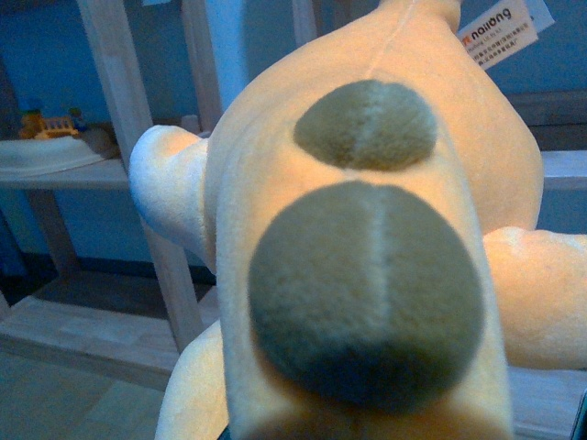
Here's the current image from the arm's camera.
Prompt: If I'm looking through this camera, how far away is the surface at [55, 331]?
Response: Approximately 90.4 cm.

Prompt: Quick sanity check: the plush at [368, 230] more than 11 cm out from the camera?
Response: No.

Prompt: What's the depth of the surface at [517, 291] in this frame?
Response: Depth: 9.4 cm.

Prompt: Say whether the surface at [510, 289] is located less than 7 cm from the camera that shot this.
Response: No.

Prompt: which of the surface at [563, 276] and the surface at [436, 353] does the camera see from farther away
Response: The surface at [563, 276] is farther.

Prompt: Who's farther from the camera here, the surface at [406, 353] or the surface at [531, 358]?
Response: Farther: the surface at [531, 358]

